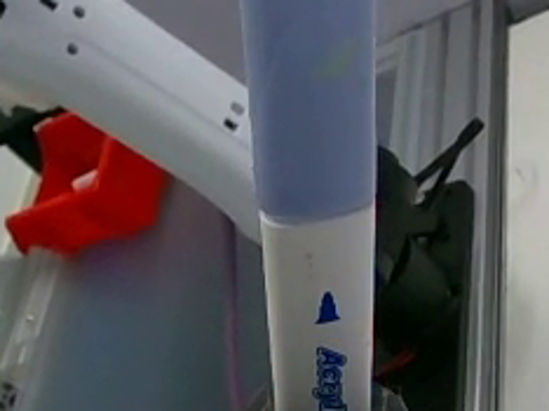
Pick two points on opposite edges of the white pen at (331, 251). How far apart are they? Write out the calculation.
Physical size: about 1.2 cm
Edge pixels: (264, 257), (371, 248)
Size in pixels = sqrt((371 - 264)^2 + (257 - 248)^2) = 107 px
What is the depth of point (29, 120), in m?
1.322
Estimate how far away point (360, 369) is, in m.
0.113
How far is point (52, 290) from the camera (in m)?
0.945
